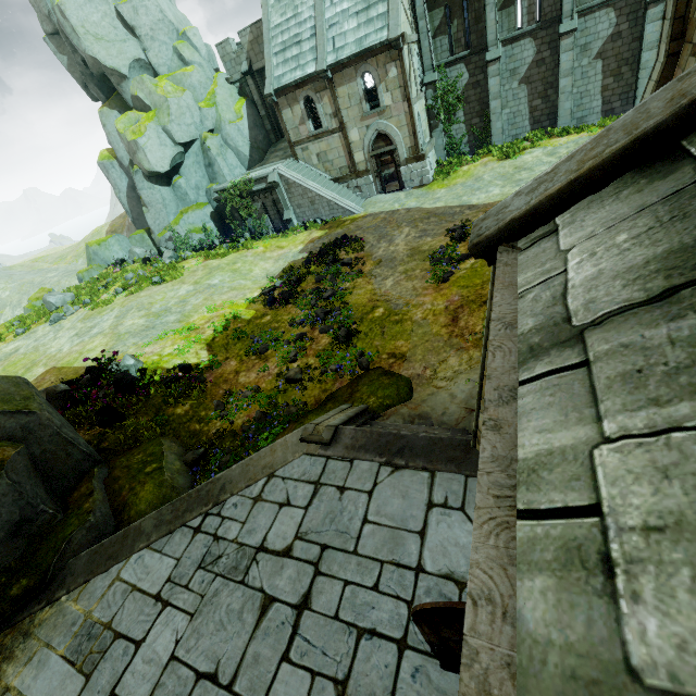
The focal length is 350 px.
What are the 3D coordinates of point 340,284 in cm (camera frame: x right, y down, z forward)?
(-31, -276, 1509)

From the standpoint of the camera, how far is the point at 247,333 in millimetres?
13898

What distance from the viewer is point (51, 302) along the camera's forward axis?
22.0 meters

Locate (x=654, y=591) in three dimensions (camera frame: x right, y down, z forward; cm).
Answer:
(82, 65, 93)

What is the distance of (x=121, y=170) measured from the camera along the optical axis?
2895 cm

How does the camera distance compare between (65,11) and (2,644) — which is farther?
(65,11)

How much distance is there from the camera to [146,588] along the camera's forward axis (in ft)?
19.2

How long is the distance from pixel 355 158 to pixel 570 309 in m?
24.1

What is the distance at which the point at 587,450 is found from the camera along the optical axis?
4.34 ft

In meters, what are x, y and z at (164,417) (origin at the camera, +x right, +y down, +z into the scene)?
(-5.62, 2.12, 10.67)

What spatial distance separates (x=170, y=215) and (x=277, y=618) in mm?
28273

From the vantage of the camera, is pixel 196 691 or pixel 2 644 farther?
pixel 2 644

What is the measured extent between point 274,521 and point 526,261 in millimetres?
5670

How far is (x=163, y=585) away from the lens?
5.79 meters

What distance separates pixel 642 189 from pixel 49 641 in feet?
31.3

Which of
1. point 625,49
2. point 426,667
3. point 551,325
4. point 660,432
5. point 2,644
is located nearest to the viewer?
point 660,432

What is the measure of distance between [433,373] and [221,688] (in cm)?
713

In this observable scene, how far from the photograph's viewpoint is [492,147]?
73.8 feet

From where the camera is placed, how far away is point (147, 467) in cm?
865

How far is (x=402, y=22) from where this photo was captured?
1881 centimetres

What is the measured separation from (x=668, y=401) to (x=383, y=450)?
217 inches

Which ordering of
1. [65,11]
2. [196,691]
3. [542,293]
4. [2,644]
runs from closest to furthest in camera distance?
[542,293], [196,691], [2,644], [65,11]

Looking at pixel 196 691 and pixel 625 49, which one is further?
pixel 625 49
